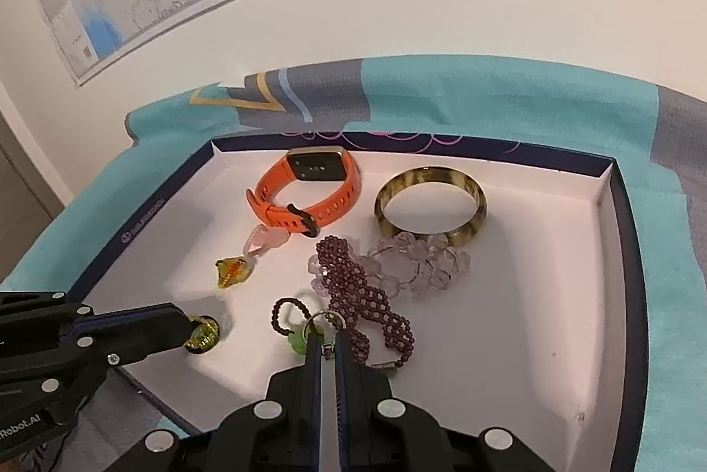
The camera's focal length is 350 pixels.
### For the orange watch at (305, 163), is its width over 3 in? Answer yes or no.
no

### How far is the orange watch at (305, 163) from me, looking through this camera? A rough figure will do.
It's 0.22 m away.

